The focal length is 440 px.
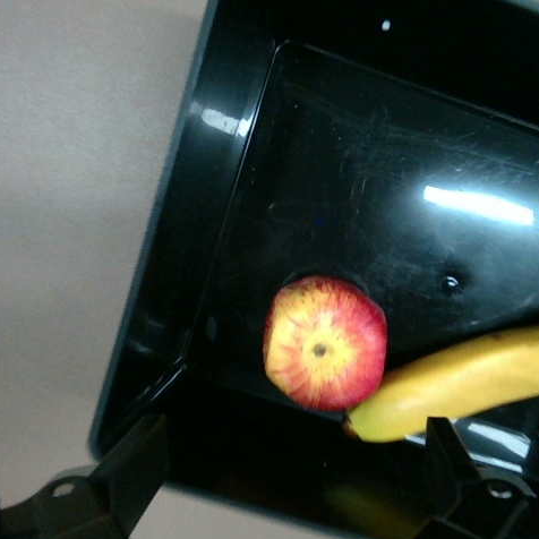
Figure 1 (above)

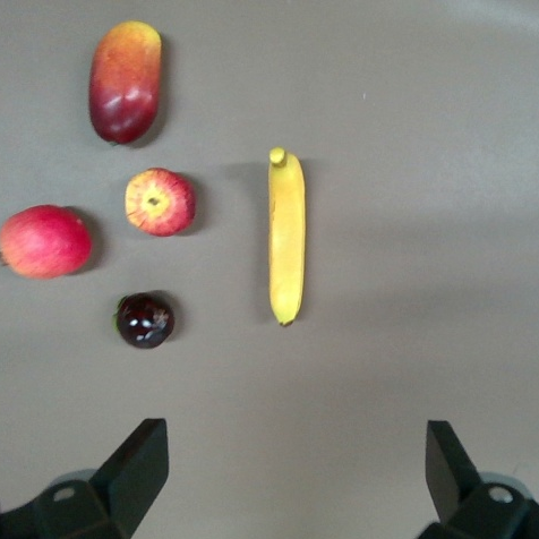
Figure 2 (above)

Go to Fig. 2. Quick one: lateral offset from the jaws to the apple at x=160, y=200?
15.1 cm to the left

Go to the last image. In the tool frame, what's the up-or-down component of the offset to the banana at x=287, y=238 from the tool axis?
7.6 cm up

